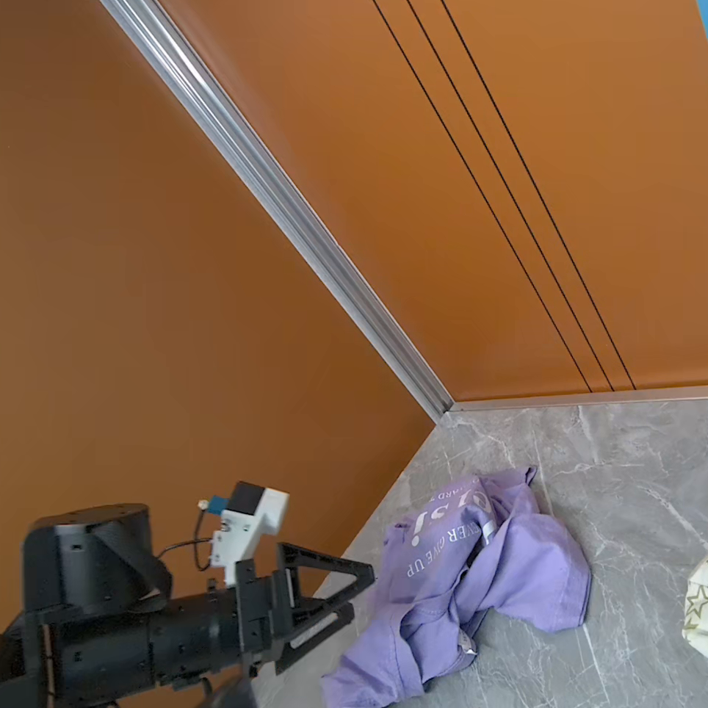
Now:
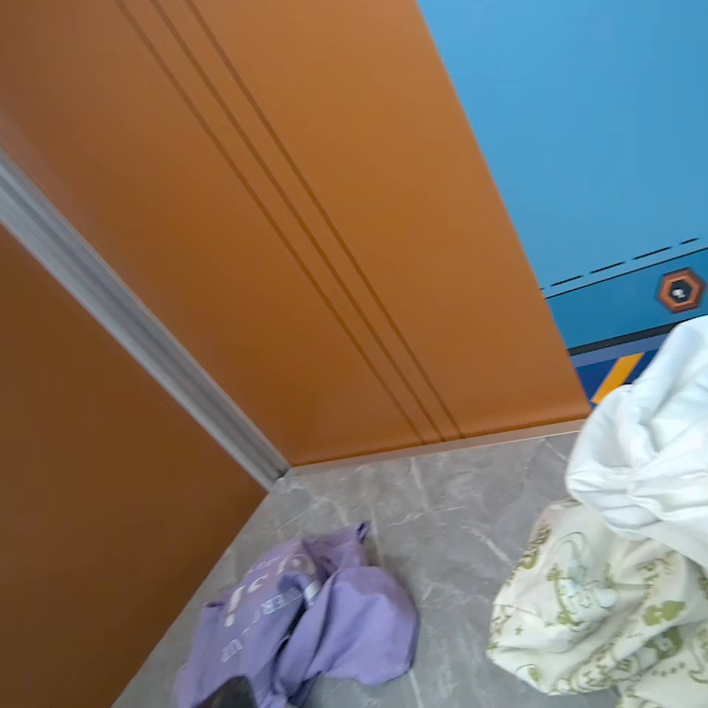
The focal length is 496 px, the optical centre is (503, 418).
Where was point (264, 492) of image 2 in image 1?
[432, 424]
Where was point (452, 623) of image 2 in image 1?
[629, 586]
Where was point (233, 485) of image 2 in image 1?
[406, 414]
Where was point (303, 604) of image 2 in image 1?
[480, 540]
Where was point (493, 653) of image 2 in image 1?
[688, 633]
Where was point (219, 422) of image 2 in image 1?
[396, 355]
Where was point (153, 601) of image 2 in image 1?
[342, 510]
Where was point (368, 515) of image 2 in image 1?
[534, 460]
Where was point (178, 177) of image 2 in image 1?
[376, 113]
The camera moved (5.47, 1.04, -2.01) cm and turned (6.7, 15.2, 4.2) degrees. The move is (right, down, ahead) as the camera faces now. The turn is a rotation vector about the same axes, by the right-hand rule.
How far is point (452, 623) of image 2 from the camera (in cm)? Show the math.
In image 1: (629, 586)
Lens distortion: small, but non-square pixels can throw off triangulation
Depth ≈ 46.8 cm
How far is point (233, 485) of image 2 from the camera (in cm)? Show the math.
In image 1: (406, 414)
Lens distortion: small
Without the rotation = (406, 414) rotated by (-6.7, -15.2, -4.2) degrees = (259, 488)
Shift in x = 259 − 233 = 26 px
Pixels from centre = 259 − 503 = -244 px
Depth = (focal length × move right − pixels from centre × move ahead) / shift = (496 × 5.47 − (-244) × (-2.01)) / 26 = (2713.12 − 490.44) / 26 = 2222.68 / 26 = 85.5 cm
